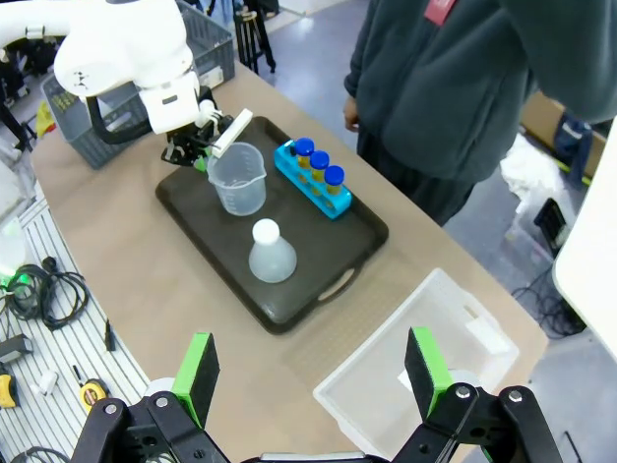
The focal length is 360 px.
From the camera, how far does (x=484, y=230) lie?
1690 mm

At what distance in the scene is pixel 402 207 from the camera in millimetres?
691

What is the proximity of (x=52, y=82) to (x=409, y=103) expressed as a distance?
87.3 centimetres

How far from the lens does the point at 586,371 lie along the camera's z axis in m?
1.351

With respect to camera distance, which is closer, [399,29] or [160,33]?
[160,33]

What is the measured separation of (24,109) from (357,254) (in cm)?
276.8

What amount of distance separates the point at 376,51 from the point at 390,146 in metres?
0.196

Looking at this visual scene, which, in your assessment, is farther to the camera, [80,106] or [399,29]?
[80,106]

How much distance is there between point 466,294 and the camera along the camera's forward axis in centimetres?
54.3

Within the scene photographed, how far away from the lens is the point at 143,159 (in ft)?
2.402

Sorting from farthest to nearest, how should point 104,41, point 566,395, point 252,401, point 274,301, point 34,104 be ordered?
point 34,104, point 566,395, point 274,301, point 252,401, point 104,41

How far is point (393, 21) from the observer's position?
54.8 centimetres

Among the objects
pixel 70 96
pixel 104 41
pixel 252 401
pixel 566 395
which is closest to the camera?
pixel 104 41

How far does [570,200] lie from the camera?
4.884 ft

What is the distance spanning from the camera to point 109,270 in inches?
24.72

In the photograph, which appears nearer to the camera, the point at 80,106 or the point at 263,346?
the point at 263,346

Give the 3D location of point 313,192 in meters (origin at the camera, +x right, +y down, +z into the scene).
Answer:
(0.009, -0.073, 0.663)

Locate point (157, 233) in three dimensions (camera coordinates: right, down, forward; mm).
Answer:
(-296, 3, 661)

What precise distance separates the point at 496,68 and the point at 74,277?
98.1cm

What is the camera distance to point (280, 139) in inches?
28.74

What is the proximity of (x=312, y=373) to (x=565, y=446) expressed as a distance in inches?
64.81

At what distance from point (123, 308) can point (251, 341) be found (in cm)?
25.4

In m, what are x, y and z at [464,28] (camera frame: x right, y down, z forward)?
(0.238, -0.309, 0.446)
